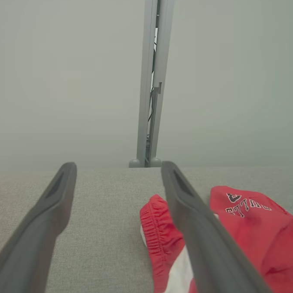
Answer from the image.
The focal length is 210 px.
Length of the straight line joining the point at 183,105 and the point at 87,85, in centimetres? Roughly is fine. 31 centimetres
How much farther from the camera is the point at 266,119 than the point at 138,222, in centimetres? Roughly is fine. 46 centimetres
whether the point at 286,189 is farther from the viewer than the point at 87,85 no
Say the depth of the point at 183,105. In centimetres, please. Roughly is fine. 71 centimetres
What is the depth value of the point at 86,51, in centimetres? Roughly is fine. 59 centimetres
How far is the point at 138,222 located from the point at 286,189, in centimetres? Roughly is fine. 31 centimetres
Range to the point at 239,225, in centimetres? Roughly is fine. 24 centimetres
